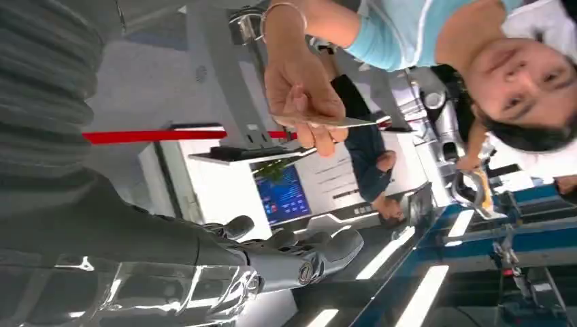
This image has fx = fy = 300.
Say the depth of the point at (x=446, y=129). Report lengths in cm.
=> 179 cm.
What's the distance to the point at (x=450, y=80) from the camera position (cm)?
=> 176 cm.
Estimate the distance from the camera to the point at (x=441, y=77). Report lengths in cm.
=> 176 cm.
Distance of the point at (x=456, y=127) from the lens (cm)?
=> 178 cm.
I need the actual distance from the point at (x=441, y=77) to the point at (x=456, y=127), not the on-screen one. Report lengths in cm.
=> 31 cm.
